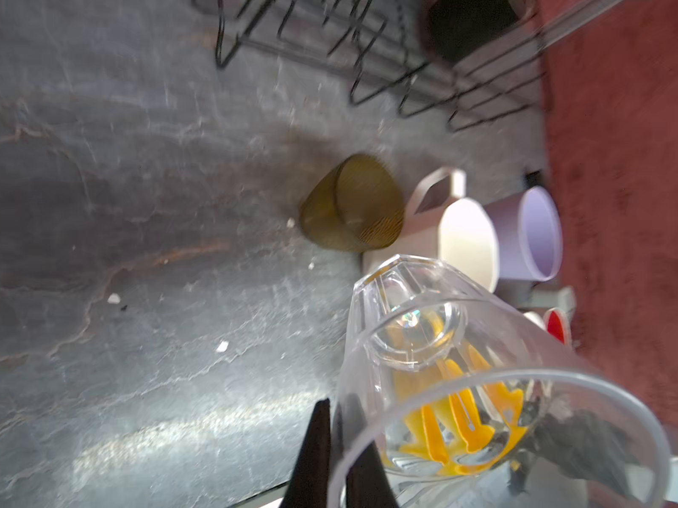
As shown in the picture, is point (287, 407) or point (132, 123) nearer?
point (132, 123)

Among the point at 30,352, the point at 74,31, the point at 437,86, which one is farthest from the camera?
the point at 437,86

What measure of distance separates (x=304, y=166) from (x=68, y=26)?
18.8 cm

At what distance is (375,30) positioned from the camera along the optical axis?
1.195 ft

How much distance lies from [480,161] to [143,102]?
0.478 metres

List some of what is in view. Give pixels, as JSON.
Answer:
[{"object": "glass", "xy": [461, 374]}]

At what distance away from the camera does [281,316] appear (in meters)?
0.258

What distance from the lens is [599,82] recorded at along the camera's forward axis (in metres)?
0.634

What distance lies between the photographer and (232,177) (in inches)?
9.63

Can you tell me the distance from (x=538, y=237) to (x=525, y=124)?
42.1 cm

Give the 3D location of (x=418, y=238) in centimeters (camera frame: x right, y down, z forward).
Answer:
(6.5, -1.2, 23.7)

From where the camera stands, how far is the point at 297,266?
10.70 inches

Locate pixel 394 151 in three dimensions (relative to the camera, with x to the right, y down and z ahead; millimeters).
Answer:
(71, -123, 366)

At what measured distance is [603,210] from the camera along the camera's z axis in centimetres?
62.3

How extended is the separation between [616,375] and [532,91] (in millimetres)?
606

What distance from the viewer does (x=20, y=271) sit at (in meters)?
0.168

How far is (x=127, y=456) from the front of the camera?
7.37 inches

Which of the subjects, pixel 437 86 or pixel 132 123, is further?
pixel 437 86
